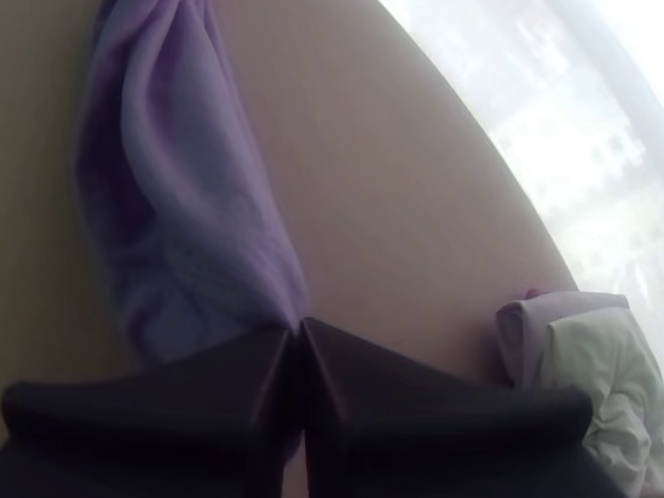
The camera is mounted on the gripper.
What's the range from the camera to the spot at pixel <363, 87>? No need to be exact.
390mm

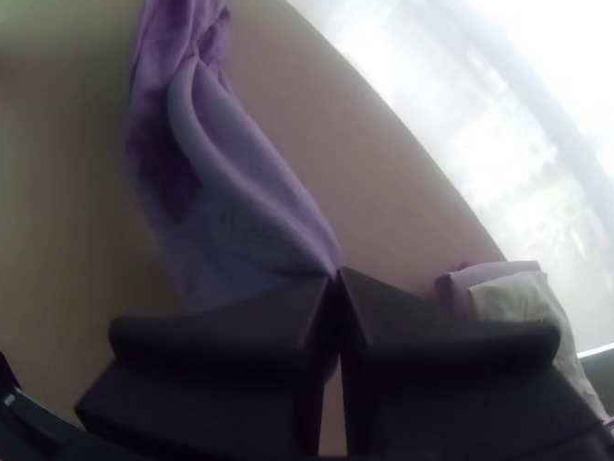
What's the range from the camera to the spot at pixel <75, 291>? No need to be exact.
225mm

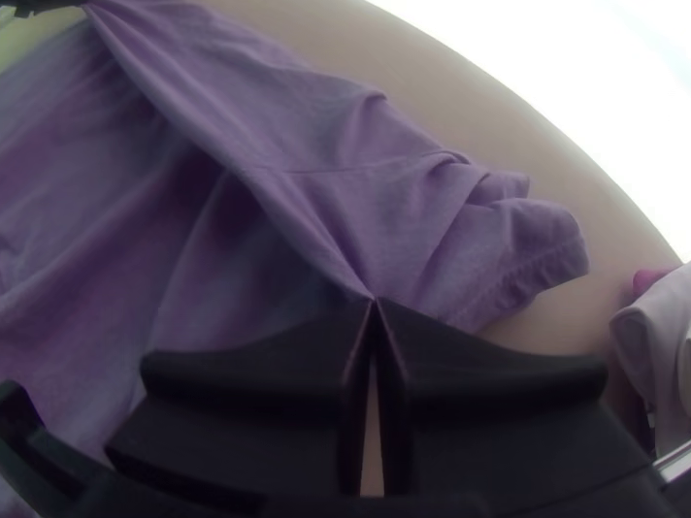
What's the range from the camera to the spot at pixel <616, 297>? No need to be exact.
198mm

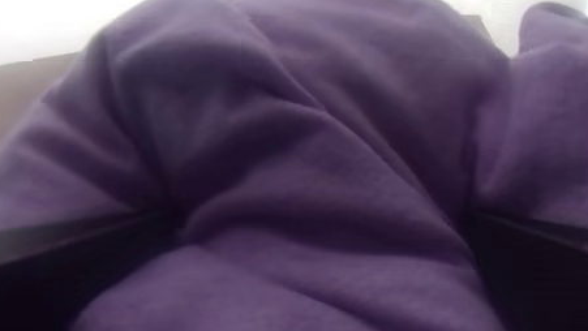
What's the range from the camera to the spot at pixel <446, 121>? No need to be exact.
104mm

